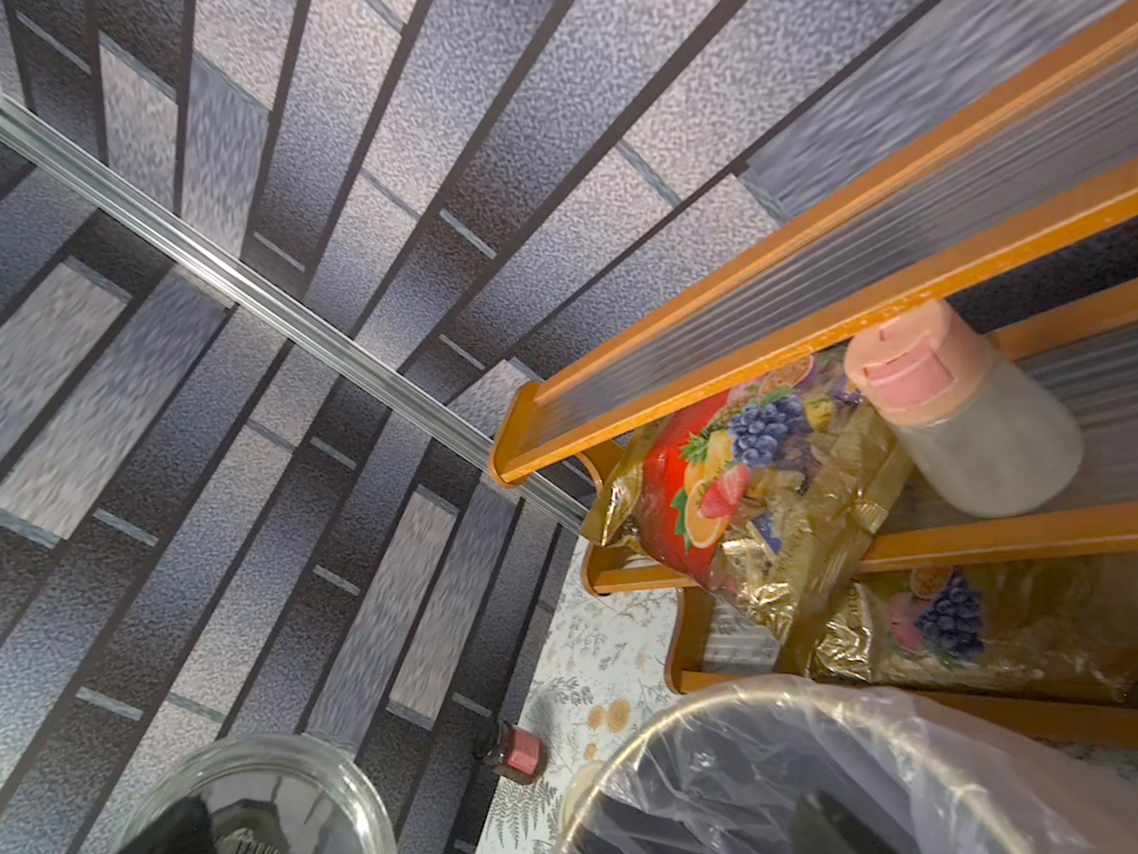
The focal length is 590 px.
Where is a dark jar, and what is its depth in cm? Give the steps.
Location: (507, 748)
Endpoints: (477, 737), (545, 766)
Size in pixels = sqrt((545 - 477)**2 + (766 - 737)**2) = 74 px
Physical size ~ 9.4 cm
Depth = focal length * physical size / size in pixels = 590 * 9.4 / 74 = 74.9 cm
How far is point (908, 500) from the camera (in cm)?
35.2
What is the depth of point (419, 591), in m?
0.88
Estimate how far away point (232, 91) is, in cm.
57.2
